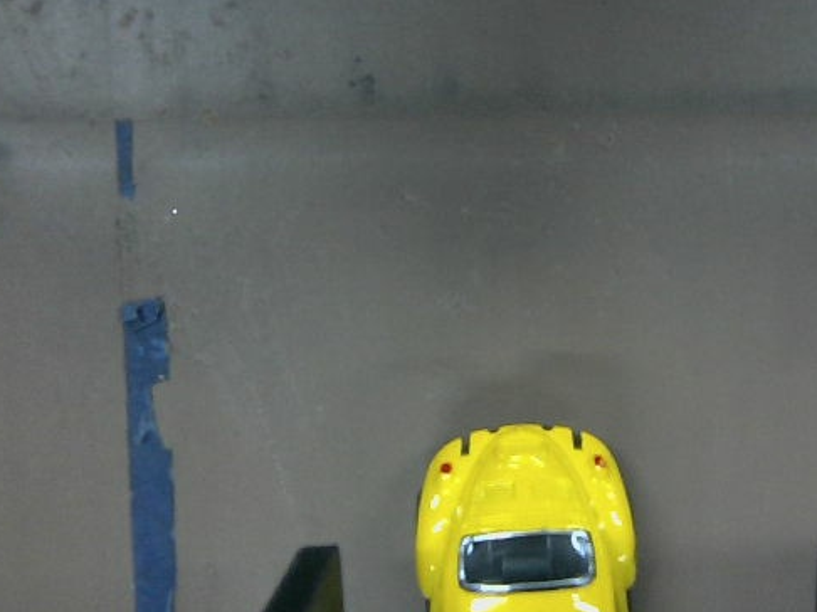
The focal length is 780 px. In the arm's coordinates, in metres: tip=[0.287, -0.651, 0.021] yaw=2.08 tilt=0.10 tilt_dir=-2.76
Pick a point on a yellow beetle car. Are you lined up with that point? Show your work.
Yellow beetle car: at (527, 564)
Going straight down, the gripper lands at: (577, 565)
Gap right in the picture ≈ -0.010 m
Gap up in the picture ≈ 0.003 m
Picture right, in the arm's axes = (cos(yaw), sin(yaw)) = (cos(2.08), sin(2.08)) = (-0.487, 0.873)
Picture up, in the arm's axes = (-sin(yaw), cos(yaw)) = (-0.873, -0.487)
Move = gap right · picture right + gap up · picture up = -0.010 · (-0.487, 0.873) + 0.003 · (-0.873, -0.487) = (0.002, -0.010) m
New position = tip + move = (0.287, -0.651) + (0.002, -0.010) = (0.289, -0.661) m
Length of the move = √(0.002² + (-0.010)²) = 0.010 m
Lined up (within 0.02 m)? 0.010 < 0.02, so yes
